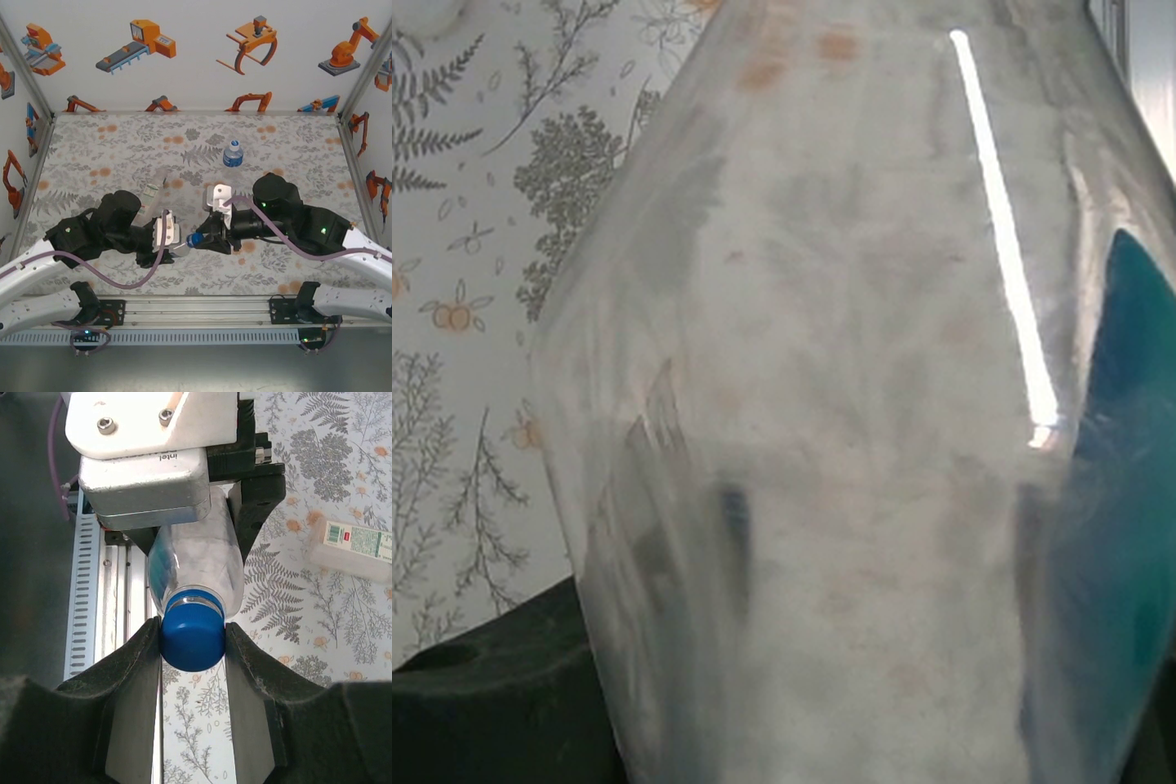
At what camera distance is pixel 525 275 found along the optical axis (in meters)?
0.38

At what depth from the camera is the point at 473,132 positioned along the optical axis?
388 mm

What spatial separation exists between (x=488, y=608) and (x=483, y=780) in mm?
332

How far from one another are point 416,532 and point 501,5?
0.23 meters

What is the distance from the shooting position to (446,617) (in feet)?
1.21

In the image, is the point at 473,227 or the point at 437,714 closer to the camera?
the point at 437,714

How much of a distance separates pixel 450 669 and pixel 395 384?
0.34 meters

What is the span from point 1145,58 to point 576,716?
353 millimetres

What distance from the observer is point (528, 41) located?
0.39 m

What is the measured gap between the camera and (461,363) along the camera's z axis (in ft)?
1.24

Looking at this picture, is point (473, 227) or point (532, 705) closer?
point (532, 705)

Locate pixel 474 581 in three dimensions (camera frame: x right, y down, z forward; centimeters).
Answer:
(-12.5, 7.8, 36.9)

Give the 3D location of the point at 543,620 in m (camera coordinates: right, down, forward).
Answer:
(-0.024, 0.023, 0.091)

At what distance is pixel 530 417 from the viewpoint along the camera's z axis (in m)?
0.37

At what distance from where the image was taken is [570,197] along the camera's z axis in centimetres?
37.7

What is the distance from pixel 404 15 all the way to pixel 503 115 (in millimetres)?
68

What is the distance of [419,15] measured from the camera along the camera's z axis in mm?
398

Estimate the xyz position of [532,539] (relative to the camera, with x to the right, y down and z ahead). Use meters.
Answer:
(-0.102, 0.060, 0.366)

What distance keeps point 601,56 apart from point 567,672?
353 millimetres

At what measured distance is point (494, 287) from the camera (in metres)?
0.38
